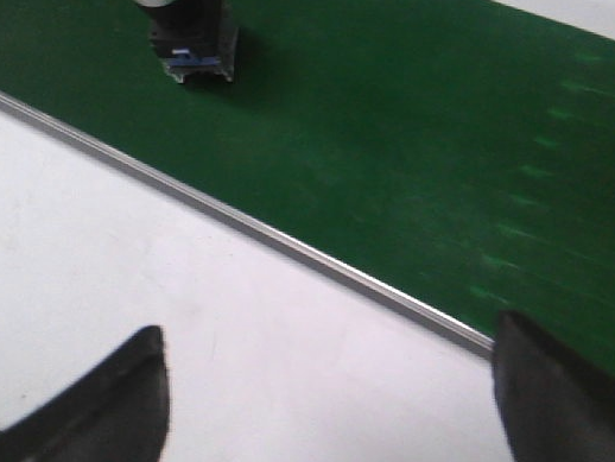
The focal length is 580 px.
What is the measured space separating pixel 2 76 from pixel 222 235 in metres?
0.144

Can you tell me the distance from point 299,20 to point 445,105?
8.8 cm

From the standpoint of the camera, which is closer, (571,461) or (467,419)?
(571,461)

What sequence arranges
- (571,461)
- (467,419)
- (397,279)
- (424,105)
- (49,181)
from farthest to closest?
(49,181), (467,419), (424,105), (397,279), (571,461)

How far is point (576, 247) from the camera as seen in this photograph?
0.239 m

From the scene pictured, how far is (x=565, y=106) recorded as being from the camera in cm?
25.6

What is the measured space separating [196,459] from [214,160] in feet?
0.506

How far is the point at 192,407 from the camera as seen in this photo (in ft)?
1.044

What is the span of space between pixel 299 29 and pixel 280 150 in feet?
0.219

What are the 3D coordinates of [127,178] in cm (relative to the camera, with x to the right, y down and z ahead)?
(-11.1, -3.2, 36.5)

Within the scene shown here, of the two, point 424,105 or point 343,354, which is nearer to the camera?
point 424,105

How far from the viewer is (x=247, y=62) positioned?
0.291m

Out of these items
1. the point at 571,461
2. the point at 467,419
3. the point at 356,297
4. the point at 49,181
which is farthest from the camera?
the point at 49,181

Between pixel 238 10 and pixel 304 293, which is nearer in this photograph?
pixel 238 10

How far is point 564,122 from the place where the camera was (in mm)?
254

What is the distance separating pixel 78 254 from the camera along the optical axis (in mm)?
355

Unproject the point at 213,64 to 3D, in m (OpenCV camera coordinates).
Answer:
(-0.043, -0.076, 0.267)

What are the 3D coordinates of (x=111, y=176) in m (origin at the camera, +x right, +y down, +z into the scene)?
(-0.122, -0.034, 0.367)

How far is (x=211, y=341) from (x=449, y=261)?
14.6cm

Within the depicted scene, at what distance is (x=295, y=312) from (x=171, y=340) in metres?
0.071

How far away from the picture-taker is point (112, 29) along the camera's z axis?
0.313 meters

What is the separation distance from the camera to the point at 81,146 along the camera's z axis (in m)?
0.377

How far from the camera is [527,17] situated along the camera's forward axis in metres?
0.271
